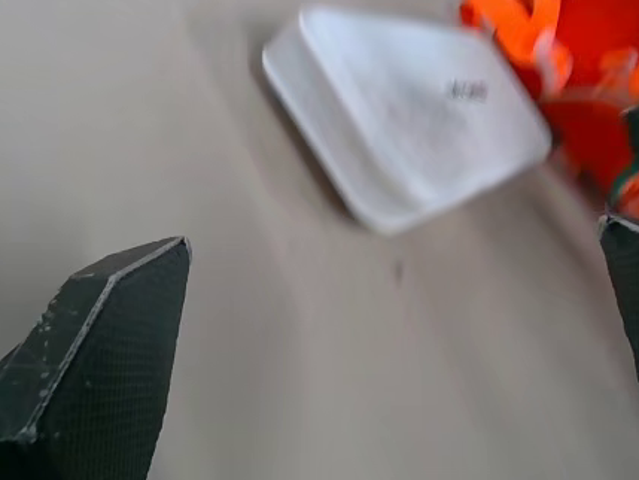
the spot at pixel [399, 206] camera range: 20cm
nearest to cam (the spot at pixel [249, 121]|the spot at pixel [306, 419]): The spot at pixel [306, 419]
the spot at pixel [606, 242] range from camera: 10cm
